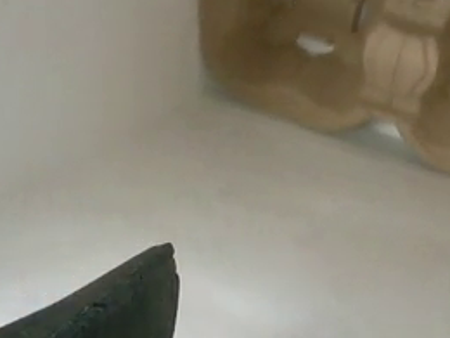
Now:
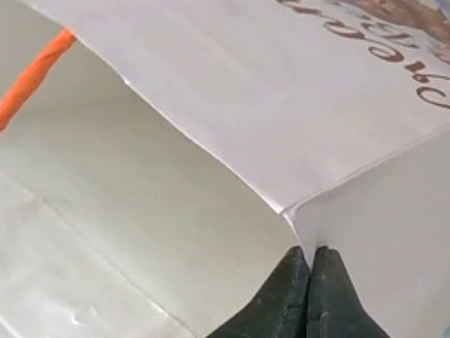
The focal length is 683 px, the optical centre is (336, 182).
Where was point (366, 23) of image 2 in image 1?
out of view
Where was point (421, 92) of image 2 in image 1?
out of view
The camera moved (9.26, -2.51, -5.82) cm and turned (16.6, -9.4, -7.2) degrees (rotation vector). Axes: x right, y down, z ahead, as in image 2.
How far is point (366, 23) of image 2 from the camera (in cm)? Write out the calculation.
Match in image 1: out of view, so can't triangulate
Estimated depth ≈ 21.4 cm
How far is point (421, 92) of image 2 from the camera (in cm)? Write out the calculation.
Match in image 1: out of view, so can't triangulate
Estimated depth ≈ 18.6 cm
